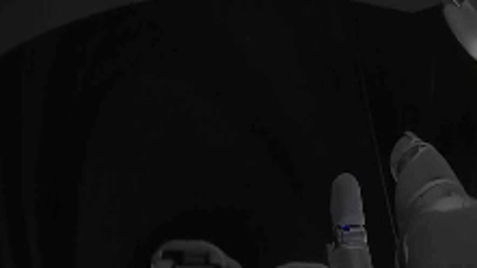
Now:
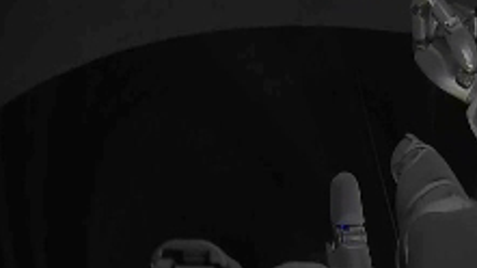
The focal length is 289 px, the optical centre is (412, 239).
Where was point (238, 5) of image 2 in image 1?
out of view
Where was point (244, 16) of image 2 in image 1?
out of view
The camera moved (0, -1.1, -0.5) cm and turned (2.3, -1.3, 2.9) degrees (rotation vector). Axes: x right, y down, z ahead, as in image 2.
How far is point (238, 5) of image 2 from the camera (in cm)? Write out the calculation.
In image 1: out of view, so can't triangulate
Depth by eye ≈ 26.0 cm
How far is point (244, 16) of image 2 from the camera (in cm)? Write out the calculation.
In image 1: out of view, so can't triangulate
Depth by eye ≈ 29.3 cm
